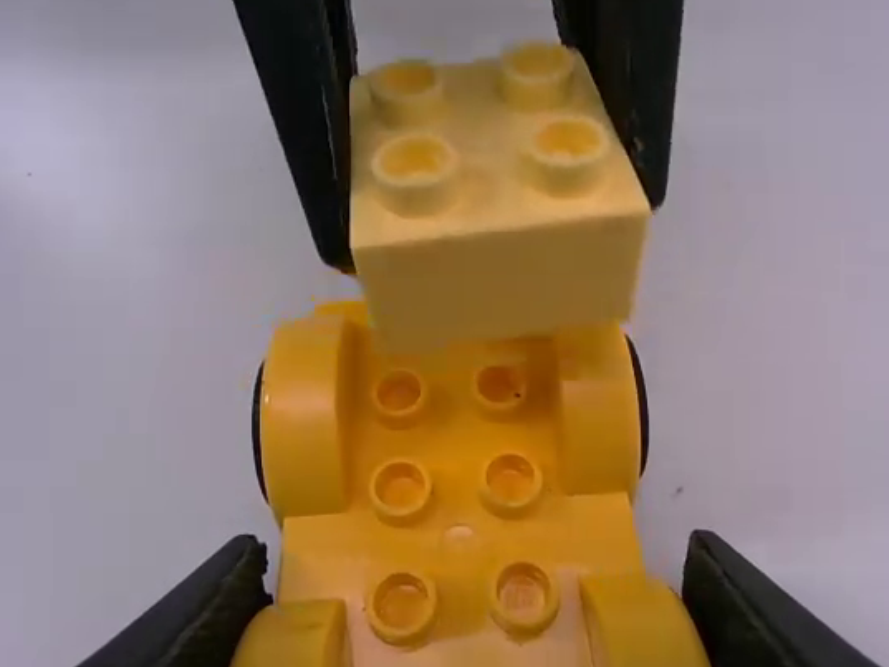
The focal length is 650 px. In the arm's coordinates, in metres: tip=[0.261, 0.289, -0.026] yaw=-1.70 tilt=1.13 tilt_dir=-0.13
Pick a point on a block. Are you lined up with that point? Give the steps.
Block: at (500, 212)
Spot straight below the gripper: (480, 573)
Offset right in the picture ~ 0.002 m
Offset up in the picture ~ 0.021 m
Picture right, in the arm's axes = (cos(yaw), sin(yaw)) = (cos(-1.70), sin(-1.70)) = (-0.129, -0.992)
Picture up, in the arm's axes = (-sin(yaw), cos(yaw)) = (0.992, -0.129)
Move = offset right * picture right + offset up * picture up = 0.002 * (-0.129, -0.992) + 0.021 * (0.992, -0.129) = (0.021, -0.005) m
Target = tip + move = (0.261, 0.289) + (0.021, -0.005) = (0.282, 0.284) m
Distance to move = sqrt(0.021**2 + (-0.005)**2) = 0.022 m
Lined up (within 0.02 m)? 0.022 >= 0.02, so no
